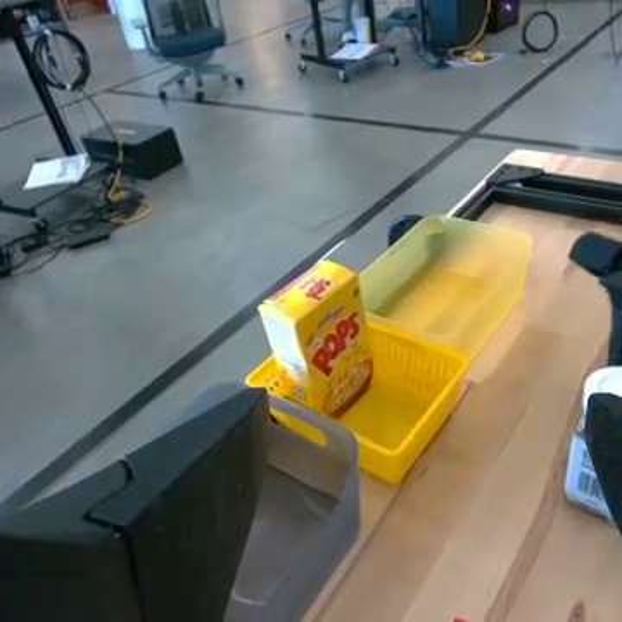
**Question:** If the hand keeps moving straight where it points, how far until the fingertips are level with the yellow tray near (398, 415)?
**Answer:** 32.8 cm in the pointing direction.

